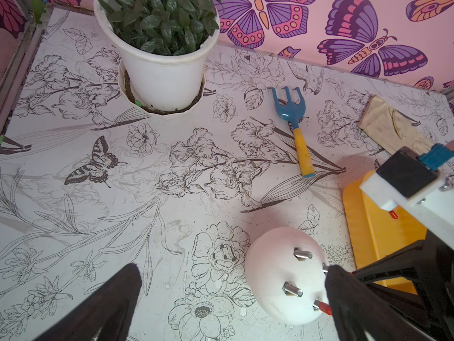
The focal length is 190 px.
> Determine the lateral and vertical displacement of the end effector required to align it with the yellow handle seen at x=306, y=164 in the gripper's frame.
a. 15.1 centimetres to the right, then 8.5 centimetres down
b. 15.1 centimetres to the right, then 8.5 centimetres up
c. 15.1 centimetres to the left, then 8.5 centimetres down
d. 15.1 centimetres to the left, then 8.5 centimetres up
a. 15.1 centimetres to the right, then 8.5 centimetres down
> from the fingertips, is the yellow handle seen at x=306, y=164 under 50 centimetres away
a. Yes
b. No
a. Yes
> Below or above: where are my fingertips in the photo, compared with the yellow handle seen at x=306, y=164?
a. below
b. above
a. below
